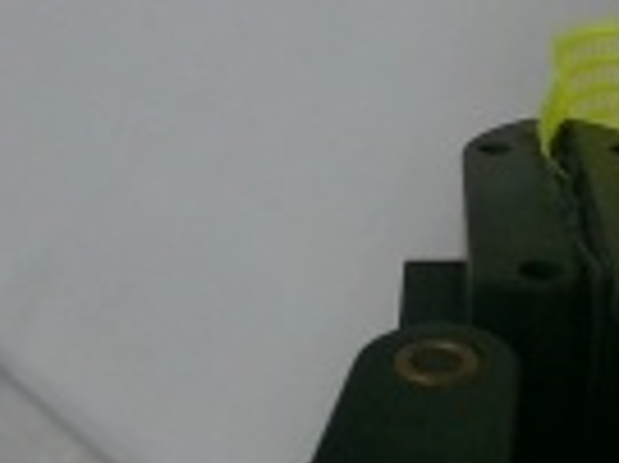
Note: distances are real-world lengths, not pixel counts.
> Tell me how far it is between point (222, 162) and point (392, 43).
~4.7 centimetres
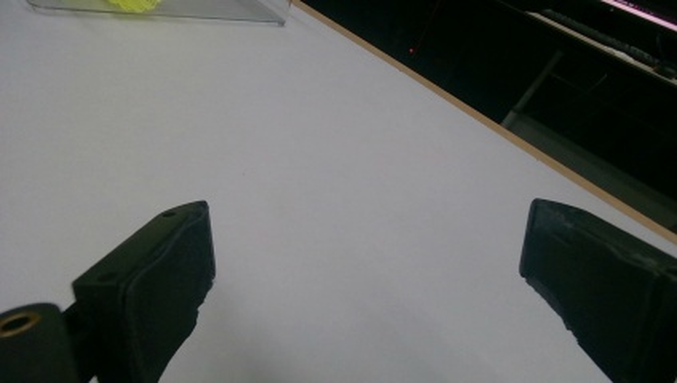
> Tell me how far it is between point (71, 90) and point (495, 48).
~159.4 centimetres
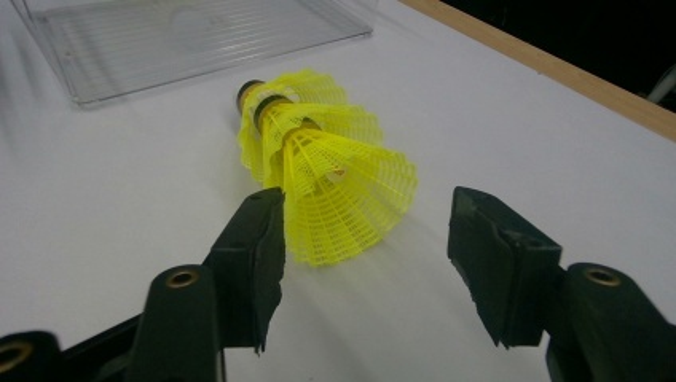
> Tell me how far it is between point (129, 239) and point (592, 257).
~23.8 centimetres
